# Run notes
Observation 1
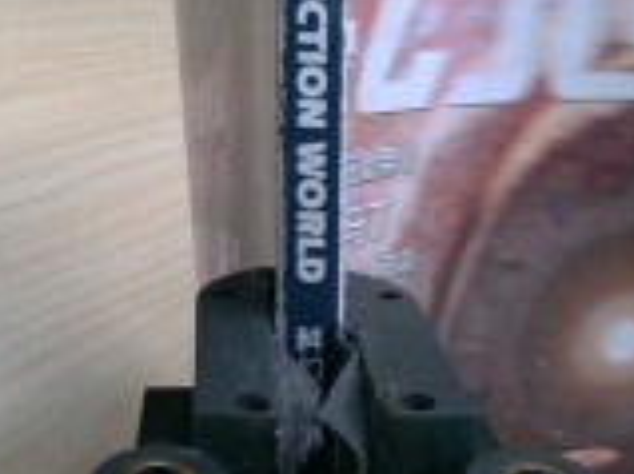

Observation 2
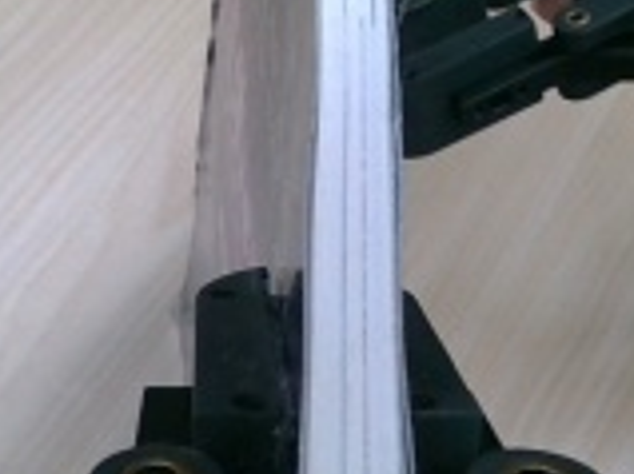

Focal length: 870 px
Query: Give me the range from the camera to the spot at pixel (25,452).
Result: 30 cm.
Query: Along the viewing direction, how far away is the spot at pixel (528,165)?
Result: 40 cm.
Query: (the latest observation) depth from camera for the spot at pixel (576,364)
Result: 36 cm.
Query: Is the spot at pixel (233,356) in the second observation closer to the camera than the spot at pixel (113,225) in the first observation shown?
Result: Yes.
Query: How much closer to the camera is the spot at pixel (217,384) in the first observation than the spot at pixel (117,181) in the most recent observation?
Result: 29 cm.
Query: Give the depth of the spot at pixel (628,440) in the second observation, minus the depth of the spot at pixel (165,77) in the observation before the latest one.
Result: -11 cm.
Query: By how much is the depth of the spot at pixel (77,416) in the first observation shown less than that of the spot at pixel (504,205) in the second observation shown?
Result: 12 cm.
